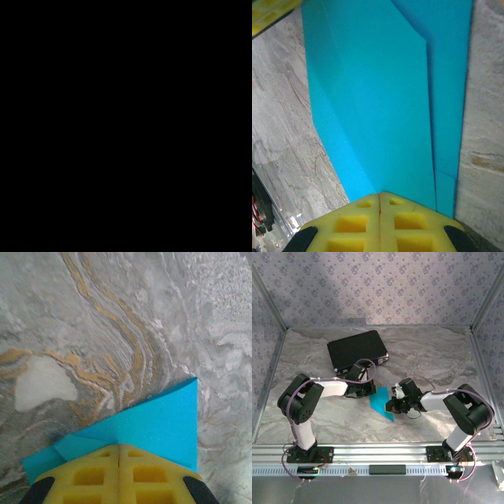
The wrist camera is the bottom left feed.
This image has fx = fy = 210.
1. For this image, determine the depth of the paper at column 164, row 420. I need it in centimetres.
Approximately 11.1 cm.
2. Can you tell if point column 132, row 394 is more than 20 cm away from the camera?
No.
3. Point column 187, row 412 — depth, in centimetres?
Approximately 12.4 cm.
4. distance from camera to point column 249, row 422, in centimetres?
Approximately 19.2 cm.
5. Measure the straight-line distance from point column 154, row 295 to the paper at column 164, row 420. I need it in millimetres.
Approximately 62 mm.
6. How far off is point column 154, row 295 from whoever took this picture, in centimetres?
Approximately 9.2 cm.
